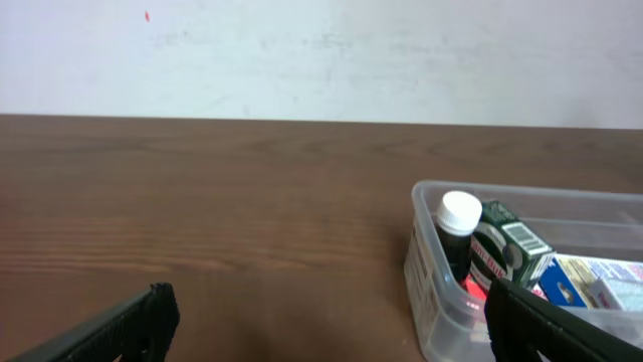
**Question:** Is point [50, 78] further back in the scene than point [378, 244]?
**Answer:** yes

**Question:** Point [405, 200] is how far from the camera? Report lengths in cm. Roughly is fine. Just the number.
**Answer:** 43

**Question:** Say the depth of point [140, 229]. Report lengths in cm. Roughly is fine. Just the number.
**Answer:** 35

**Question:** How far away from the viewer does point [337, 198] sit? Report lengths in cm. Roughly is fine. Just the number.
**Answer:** 42

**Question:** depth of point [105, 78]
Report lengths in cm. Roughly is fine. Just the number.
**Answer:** 54

